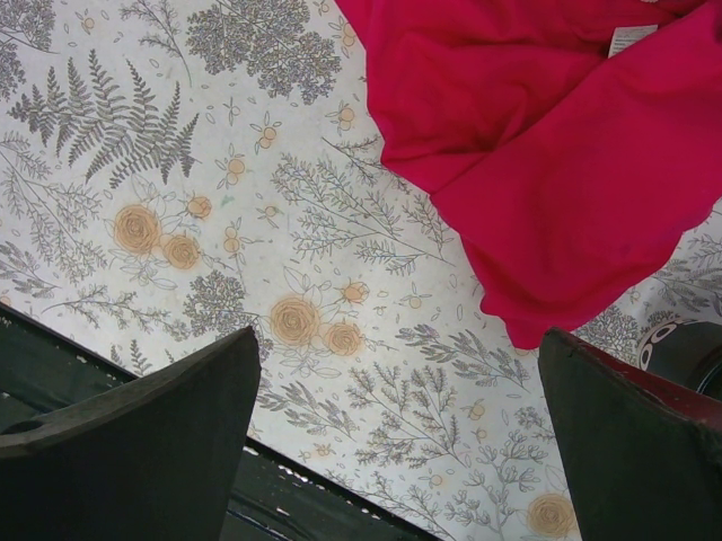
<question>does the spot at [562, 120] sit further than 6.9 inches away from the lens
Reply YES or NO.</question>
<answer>YES.</answer>
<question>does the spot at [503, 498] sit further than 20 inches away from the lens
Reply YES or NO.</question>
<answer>NO.</answer>
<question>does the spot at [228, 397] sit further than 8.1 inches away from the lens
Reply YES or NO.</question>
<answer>NO.</answer>
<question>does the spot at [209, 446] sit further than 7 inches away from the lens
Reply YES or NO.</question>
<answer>NO.</answer>
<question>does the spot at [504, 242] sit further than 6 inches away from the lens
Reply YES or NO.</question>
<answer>YES.</answer>
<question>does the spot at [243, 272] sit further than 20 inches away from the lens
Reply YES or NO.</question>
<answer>NO.</answer>
